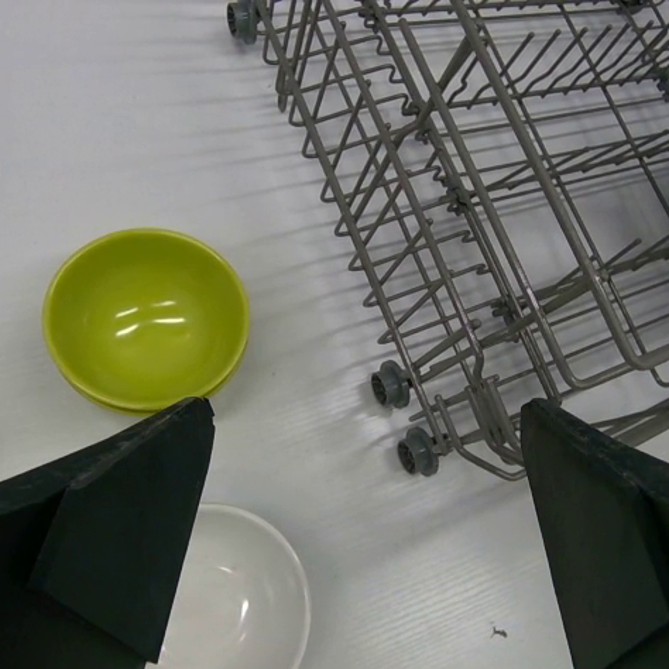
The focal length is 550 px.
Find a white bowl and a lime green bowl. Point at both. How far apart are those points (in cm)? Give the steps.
White bowl: at (239, 621), depth ≈ 33.3 cm
Lime green bowl: at (146, 309), depth ≈ 36.0 cm
Gap across the image ≈ 20.3 cm
Depth gap = 36.0 - 33.3 = 2.7 cm
Straight-line distance = √(gap across the image² + depth gap²) = √(20.3² + 2.7²) = 20.5 cm
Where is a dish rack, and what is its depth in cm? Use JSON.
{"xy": [503, 144], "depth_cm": 52.2}
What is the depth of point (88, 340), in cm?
33.4
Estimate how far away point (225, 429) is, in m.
0.374
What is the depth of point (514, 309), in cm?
43.9
